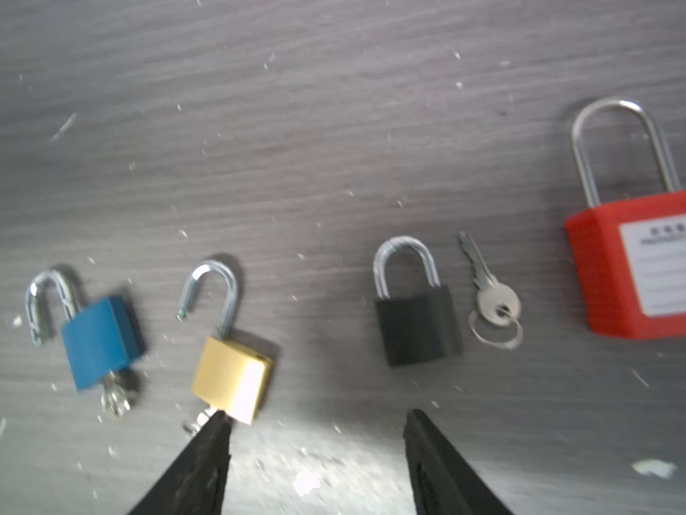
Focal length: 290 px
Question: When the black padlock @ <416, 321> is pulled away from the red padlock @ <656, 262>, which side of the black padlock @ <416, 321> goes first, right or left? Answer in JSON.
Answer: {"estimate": "left"}

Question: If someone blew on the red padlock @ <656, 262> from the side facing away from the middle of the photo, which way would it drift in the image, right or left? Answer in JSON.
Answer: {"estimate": "left"}

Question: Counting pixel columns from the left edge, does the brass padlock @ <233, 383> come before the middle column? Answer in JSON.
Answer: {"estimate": "yes"}

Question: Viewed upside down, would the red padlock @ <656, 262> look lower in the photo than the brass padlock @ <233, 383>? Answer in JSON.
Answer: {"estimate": "yes"}

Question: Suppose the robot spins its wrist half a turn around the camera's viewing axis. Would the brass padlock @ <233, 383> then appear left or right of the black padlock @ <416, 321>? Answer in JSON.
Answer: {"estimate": "right"}

